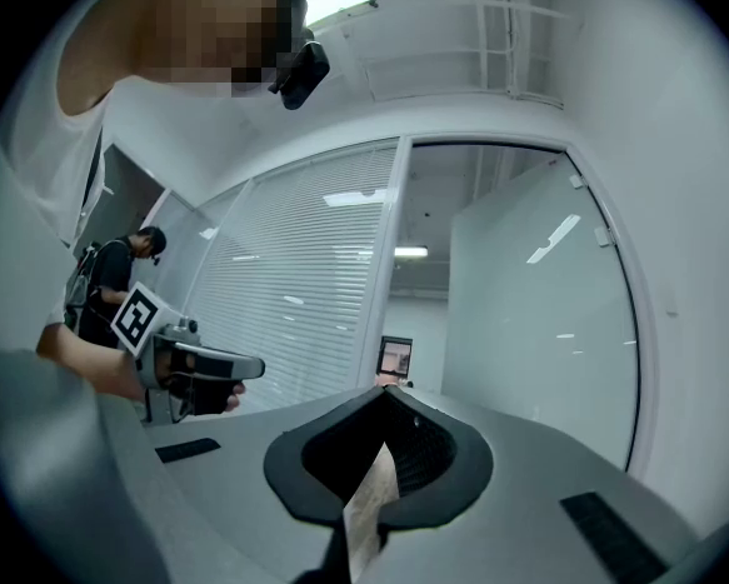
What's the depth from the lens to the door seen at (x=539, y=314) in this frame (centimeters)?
approximately 42.6 cm
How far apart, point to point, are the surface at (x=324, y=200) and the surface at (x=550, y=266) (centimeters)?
approximately 95.5 cm
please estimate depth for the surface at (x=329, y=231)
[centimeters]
approximately 74.1 cm
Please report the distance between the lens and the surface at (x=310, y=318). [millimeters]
approximately 614 mm
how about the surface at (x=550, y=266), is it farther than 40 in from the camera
nope
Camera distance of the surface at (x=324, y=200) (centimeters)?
approximately 83.9 cm
